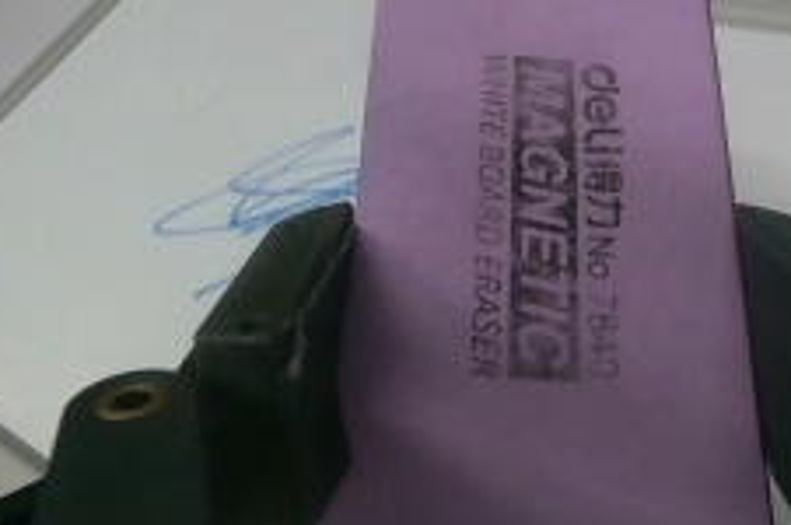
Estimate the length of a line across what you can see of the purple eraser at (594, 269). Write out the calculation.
Actual size ≈ 4.4 cm
Endpoints: (355, 269), (736, 269)
Size in pixels = 736 − 355 = 381 px
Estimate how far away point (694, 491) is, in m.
0.079
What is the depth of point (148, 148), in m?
0.324
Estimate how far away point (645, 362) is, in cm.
8.4
